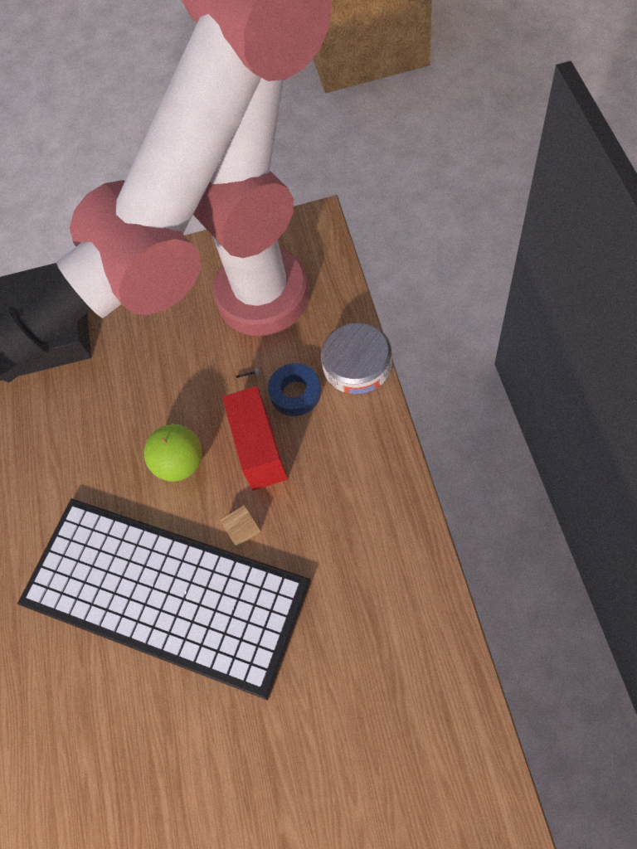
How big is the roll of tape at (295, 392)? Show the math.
True size ~ 6.5 cm
Edge pixels: (286, 365), (302, 414)
Size in pixels = sqrt((302 - 286)**2 + (414 - 365)**2) = 52 px
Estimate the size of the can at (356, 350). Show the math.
True size ~ 8.8 cm
Edge pixels: (356, 322), (356, 394)
Size in pixels = 394 - 322 = 72 px
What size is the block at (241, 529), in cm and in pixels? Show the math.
True size ~ 3.4 cm
Edge pixels: (232, 513), (248, 539)
Size in pixels = sqrt((248 - 232)**2 + (539 - 513)**2) = 31 px
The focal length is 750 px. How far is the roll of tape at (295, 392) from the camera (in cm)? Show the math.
Distance from the camera = focal length * true size / size in pixels = 750 * 6.5 / 52 = 93.8 cm
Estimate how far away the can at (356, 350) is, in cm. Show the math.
Distance from the camera = focal length * true size / size in pixels = 750 * 8.8 / 72 = 91.7 cm
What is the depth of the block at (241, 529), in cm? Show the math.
Distance from the camera = focal length * true size / size in pixels = 750 * 3.4 / 31 = 82.3 cm
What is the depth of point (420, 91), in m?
2.009
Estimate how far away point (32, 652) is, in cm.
81.7
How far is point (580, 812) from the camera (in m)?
1.261
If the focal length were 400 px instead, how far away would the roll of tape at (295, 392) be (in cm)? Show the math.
Distance from the camera = focal length * true size / size in pixels = 400 * 6.5 / 52 = 50.0 cm
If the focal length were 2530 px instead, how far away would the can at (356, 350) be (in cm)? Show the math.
Distance from the camera = focal length * true size / size in pixels = 2530 * 8.8 / 72 = 309.2 cm
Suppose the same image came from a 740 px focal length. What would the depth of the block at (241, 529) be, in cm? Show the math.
Distance from the camera = focal length * true size / size in pixels = 740 * 3.4 / 31 = 81.2 cm
